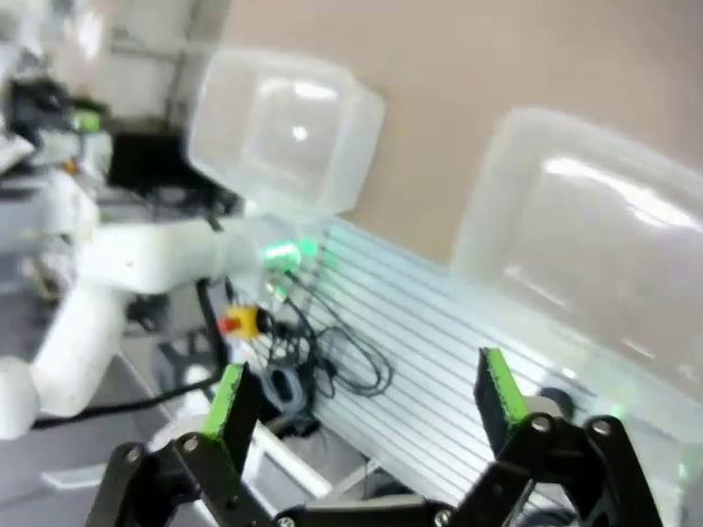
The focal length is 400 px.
Any idea how far the point at (328, 494) is from the point at (340, 108)?
A. 35.0 centimetres
B. 72.3 centimetres
B
Any idea how far the point at (377, 417) is from the point at (354, 173)?
A. 76.9 centimetres
B. 49.1 centimetres
B
Any idea how far the point at (491, 69) is from the point at (84, 53)?
A. 185.4 centimetres
B. 90.4 centimetres
A
If I'm looking through this camera, how far away is the point at (491, 69)?
A. 23.8 centimetres
B. 43.1 centimetres
C. 7.2 centimetres
D. 13.1 centimetres
B
Of the point at (84, 53) and the point at (158, 356), which lies nearer to the camera?
A. the point at (84, 53)
B. the point at (158, 356)
A
depth of the point at (340, 108)
A. 40.9 centimetres
B. 57.3 centimetres
B
